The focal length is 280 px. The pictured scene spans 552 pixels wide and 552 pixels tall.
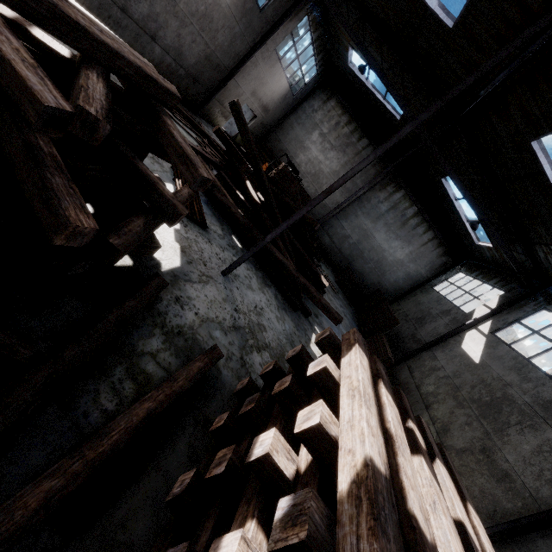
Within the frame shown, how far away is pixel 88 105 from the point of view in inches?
84.0

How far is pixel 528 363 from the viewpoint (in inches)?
356

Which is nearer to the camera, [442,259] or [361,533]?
[361,533]

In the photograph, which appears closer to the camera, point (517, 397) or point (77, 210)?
point (77, 210)

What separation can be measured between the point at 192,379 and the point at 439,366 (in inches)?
464

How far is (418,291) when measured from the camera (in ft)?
65.3

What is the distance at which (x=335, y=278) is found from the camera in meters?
19.3

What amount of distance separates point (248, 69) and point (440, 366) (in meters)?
16.3

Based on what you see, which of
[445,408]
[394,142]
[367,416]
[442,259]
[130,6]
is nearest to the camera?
[367,416]

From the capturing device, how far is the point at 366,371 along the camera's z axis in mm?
2777

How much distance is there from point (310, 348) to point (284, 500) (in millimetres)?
6406

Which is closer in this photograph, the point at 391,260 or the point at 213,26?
the point at 213,26

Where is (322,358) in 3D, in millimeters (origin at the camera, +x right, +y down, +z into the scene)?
(469, 836, 2803)

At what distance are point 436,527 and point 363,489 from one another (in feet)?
3.79

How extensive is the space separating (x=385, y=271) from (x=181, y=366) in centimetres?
1962

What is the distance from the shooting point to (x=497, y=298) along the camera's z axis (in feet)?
43.1

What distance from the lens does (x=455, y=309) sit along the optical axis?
14680 millimetres

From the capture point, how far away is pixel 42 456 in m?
2.04

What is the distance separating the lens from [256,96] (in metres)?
15.8

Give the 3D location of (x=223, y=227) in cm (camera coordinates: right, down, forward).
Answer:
(-147, -137, 779)

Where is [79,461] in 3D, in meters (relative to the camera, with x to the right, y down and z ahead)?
(-1.41, 1.34, 1.99)

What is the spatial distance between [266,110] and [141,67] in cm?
1709

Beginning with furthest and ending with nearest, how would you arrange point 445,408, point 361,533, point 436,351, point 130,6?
point 436,351 → point 445,408 → point 130,6 → point 361,533
